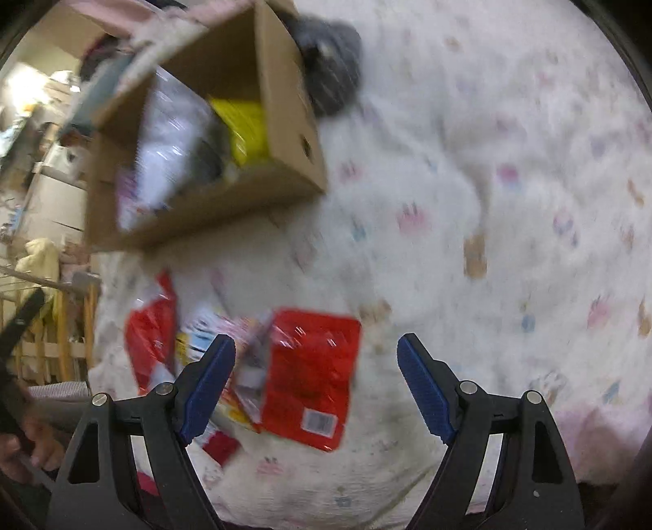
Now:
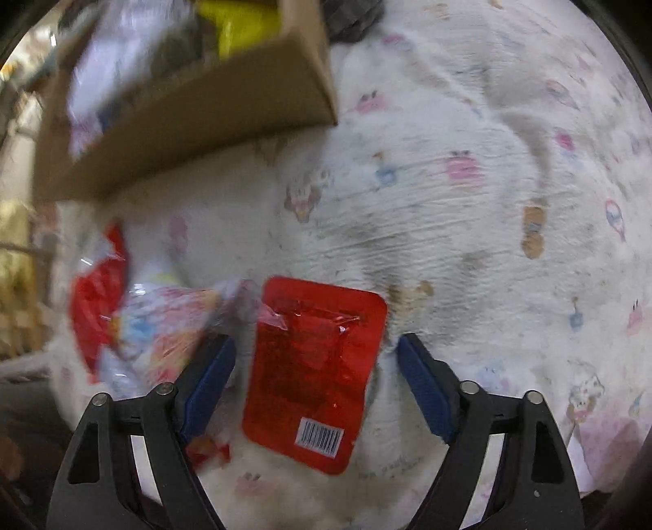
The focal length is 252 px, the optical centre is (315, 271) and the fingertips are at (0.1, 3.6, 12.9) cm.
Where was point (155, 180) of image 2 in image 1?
[194, 240]
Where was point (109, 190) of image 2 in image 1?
[155, 245]
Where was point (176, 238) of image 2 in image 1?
[215, 284]
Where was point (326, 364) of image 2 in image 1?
[321, 368]
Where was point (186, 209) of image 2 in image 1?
[221, 263]
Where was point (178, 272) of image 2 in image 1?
[217, 309]
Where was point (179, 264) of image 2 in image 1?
[217, 303]
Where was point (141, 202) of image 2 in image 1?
[184, 256]
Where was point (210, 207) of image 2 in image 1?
[239, 262]
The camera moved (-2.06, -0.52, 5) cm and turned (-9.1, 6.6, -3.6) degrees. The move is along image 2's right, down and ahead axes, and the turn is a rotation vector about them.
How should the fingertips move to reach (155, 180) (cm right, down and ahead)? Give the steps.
Same point in image 1: (194, 240)
Lens distortion: too large to triangulate
Depth by eye ≈ 15.3 cm
Right of the camera ≈ -12.1 cm
Down from the camera ≈ -6.9 cm
Offset = (right, down, depth) - fingertips = (-12.1, -6.9, 15.3) - (0.1, 3.6, 12.9) = (-12.2, -10.5, 2.4) cm
Is that point where the fingertips would close? no
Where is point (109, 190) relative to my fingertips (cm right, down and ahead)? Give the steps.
Same point in image 1: (155, 245)
Lens distortion: too large to triangulate
Depth by eye ≈ 15.9 cm
Right of the camera ≈ -18.5 cm
Down from the camera ≈ -7.3 cm
Offset = (right, down, depth) - fingertips = (-18.5, -7.3, 15.9) - (0.1, 3.6, 12.9) = (-18.6, -10.9, 3.0) cm
Is that point where the fingertips would close? no
